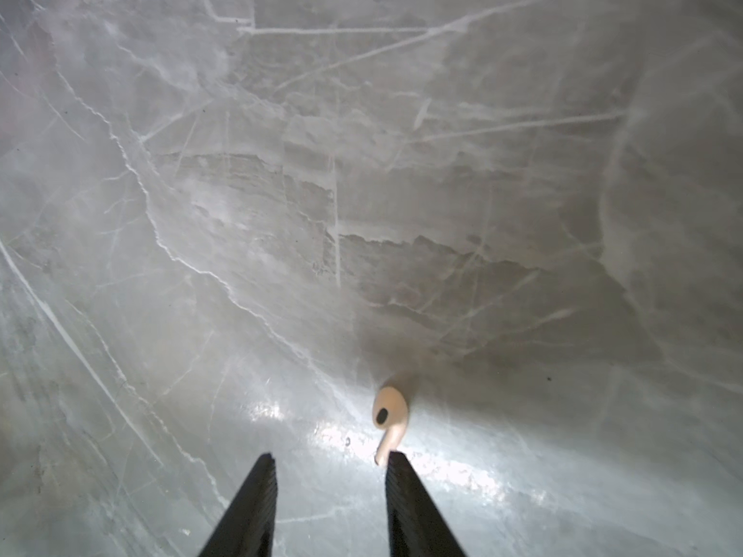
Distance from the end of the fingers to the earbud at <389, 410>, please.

Approximately 4.4 centimeters.

